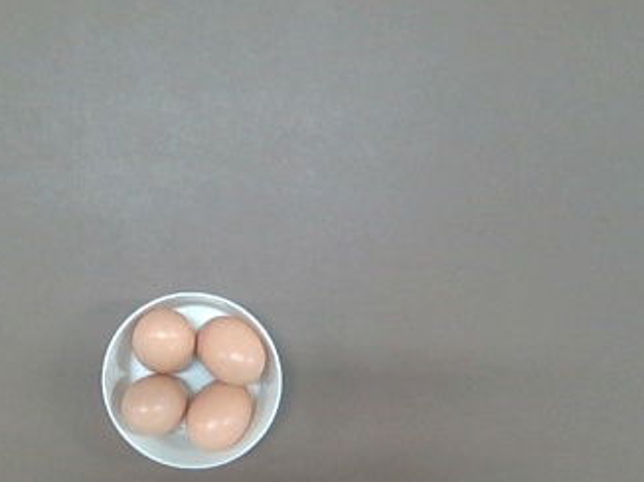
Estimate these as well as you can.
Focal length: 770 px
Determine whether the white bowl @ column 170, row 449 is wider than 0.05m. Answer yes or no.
Yes.
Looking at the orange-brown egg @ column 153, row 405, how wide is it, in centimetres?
4.2cm.
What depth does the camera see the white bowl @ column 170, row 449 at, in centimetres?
53.3cm.
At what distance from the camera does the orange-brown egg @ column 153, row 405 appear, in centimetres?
50.8cm.
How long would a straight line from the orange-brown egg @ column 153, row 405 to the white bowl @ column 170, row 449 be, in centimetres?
4.2cm.
